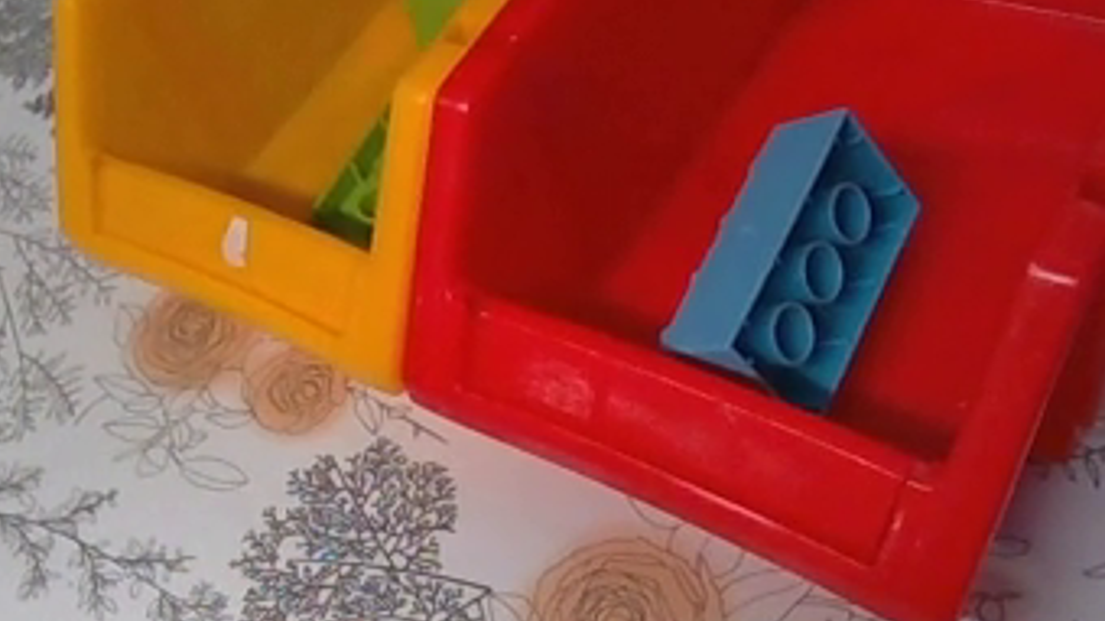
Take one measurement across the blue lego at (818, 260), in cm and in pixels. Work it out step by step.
Real size ≈ 3.6 cm
Opposite edges: (727, 215), (878, 291)
Size in pixels = √((878 − 727)² + (291 − 215)²) = 169 px
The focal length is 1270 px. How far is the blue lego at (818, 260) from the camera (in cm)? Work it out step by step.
Distance from the camera = focal length × real size ÷ size in pixels = 1270 × 3.6 ÷ 169 = 27.1 cm
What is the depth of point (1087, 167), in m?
0.191
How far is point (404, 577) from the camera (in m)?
0.284
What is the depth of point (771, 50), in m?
0.326
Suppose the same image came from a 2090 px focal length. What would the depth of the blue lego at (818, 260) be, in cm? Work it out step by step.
Distance from the camera = focal length × real size ÷ size in pixels = 2090 × 3.6 ÷ 169 = 44.5 cm
